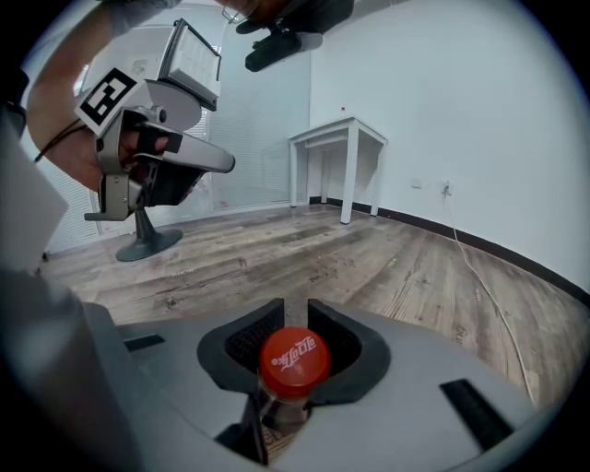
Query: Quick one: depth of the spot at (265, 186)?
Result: 138.6 centimeters
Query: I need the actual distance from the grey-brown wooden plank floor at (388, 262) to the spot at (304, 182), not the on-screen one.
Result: 135.3 centimeters
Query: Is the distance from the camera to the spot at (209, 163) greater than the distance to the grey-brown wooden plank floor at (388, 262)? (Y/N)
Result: N
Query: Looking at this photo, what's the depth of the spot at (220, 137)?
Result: 98.7 centimeters
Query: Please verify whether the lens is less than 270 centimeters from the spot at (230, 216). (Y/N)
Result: Y
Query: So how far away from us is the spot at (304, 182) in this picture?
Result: 164.2 centimeters
